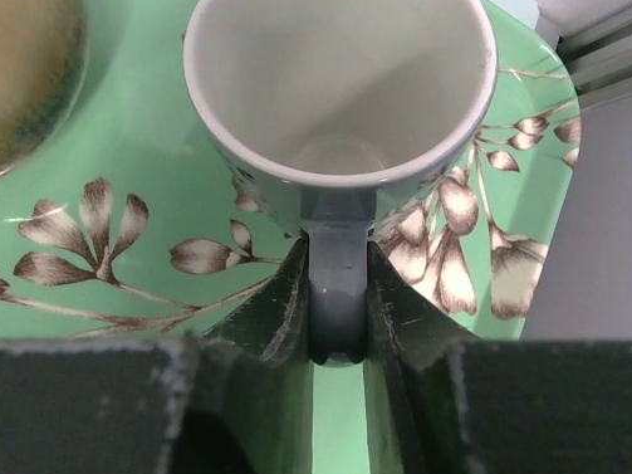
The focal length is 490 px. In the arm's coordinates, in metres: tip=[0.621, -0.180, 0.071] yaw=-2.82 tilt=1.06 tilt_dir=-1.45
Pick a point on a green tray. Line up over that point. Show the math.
Green tray: pixel (119, 231)
Where the gripper would land: (301, 252)
Gap right in the picture: about -0.065 m
Gap up in the picture: about 0.007 m
Picture right, in the arm's axes = (cos(yaw), sin(yaw)) = (cos(-2.82), sin(-2.82)) = (-0.949, -0.316)
Picture up, in the arm's axes = (-sin(yaw), cos(yaw)) = (0.316, -0.949)
Move = gap right * picture right + gap up * picture up = -0.065 * (-0.949, -0.316) + 0.007 * (0.316, -0.949) = (0.064, 0.014) m
Target = tip + move = (0.621, -0.180) + (0.064, 0.014) = (0.685, -0.166) m
Distance to move = sqrt(0.064^2 + 0.014^2) = 0.066 m
Lined up before moving (within 0.02 m)? 0.066 >= 0.02, so no
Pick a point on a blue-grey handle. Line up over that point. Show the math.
Blue-grey handle: pixel (338, 247)
Where the gripper would land: (301, 252)
Gap right in the picture: about -0.012 m (as if seen from straight overhead; perspective puts the point's pixel right of the landing spot)
Gap up in the picture: about 0.000 m
Picture right, in the arm's axes = (cos(yaw), sin(yaw)) = (cos(-2.82), sin(-2.82)) = (-0.949, -0.316)
Picture up, in the arm's axes = (-sin(yaw), cos(yaw)) = (0.316, -0.949)
Move = gap right * picture right + gap up * picture up = -0.012 * (-0.949, -0.316) + 0.000 * (0.316, -0.949) = (0.011, 0.004) m
Target = tip + move = (0.621, -0.180) + (0.011, 0.004) = (0.632, -0.176) m
Distance to move = sqrt(0.011^2 + 0.004^2) = 0.012 m
Lined up before moving (within 0.02 m)? 0.012 < 0.02, so yes
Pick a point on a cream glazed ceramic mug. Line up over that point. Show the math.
Cream glazed ceramic mug: pixel (341, 52)
Where the gripper would land: (301, 252)
Gap right in the picture: about -0.004 m
Gap up in the picture: about 0.057 m
Picture right, in the arm's axes = (cos(yaw), sin(yaw)) = (cos(-2.82), sin(-2.82)) = (-0.949, -0.316)
Picture up, in the arm's axes = (-sin(yaw), cos(yaw)) = (0.316, -0.949)
Move = gap right * picture right + gap up * picture up = -0.004 * (-0.949, -0.316) + 0.057 * (0.316, -0.949) = (0.022, -0.053) m
Target = tip + move = (0.621, -0.180) + (0.022, -0.053) = (0.643, -0.233) m
Distance to move = sqrt(0.022^2 + (-0.053)^2) = 0.057 m
Lined up before moving (within 0.02 m)? 0.057 >= 0.02, so no
